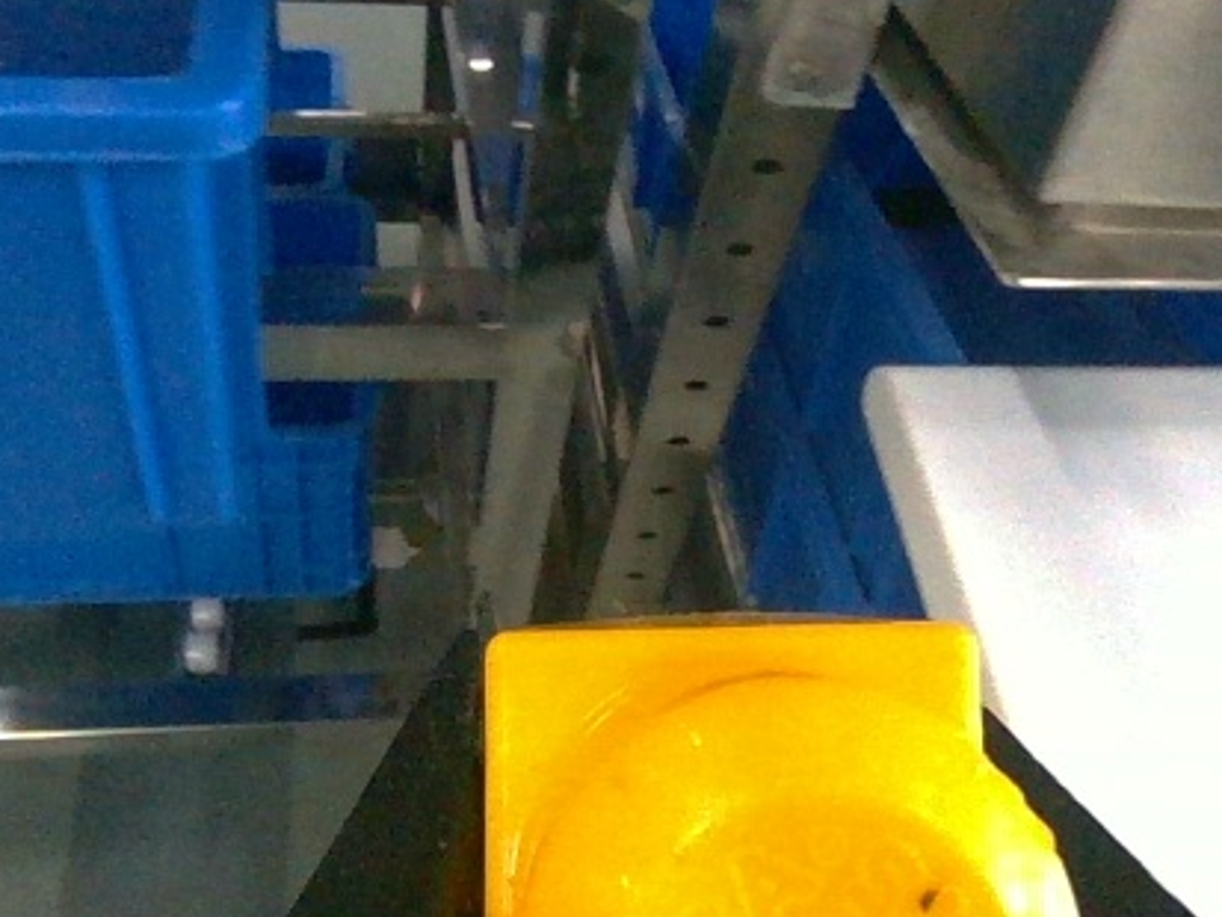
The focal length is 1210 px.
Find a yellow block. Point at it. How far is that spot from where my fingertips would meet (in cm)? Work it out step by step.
Where the fingertips would meet: pixel (681, 690), depth ≈ 10.0 cm
Yellow block: pixel (770, 888), depth ≈ 6.1 cm
Forward = object depth - fingertip depth = 6.1 - 10.0 = -3.9 cm
Right of the fingertips ≈ 0.1 cm
Down from the fingertips ≈ 0.1 cm
Distance = √(forward² + right² + down²) = √((-3.9)² + 0.1² + 0.1²) = 3.9 cm
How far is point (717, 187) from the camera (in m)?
0.478
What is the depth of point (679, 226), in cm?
51.1
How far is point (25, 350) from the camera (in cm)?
32.3
